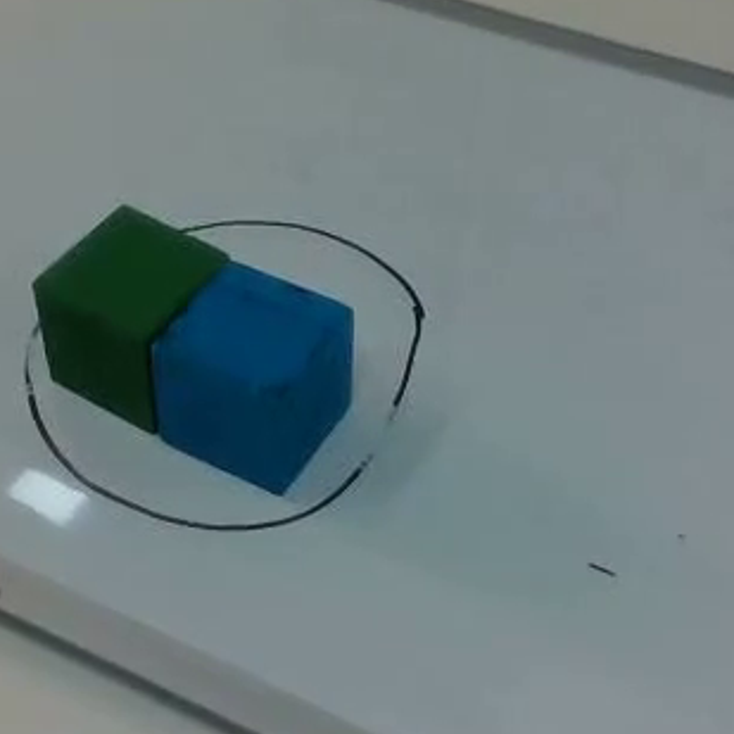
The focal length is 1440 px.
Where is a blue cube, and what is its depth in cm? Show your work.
Location: (255, 362)
Edges: (210, 464), (292, 285)
Size in the image = sqrt((292 - 210)^2 + (464 - 285)^2) = 197 px
Actual size ≈ 6.7 cm
Distance = focal length * actual size / size in the image = 1440 * 6.7 / 197 = 49.0 cm
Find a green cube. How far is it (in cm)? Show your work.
Location: (108, 298)
Edges: (78, 394), (153, 219)
Size in the image = sqrt((153 - 78)^2 + (394 - 219)^2) = 190 px
Actual size ≈ 6.6 cm
Distance = focal length * actual size / size in the image = 1440 * 6.6 / 190 = 50.0 cm
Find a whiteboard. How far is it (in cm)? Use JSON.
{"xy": [647, 564], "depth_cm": 46.8}
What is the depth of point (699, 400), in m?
0.514
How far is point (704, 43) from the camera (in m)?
0.671
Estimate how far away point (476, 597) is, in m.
0.461
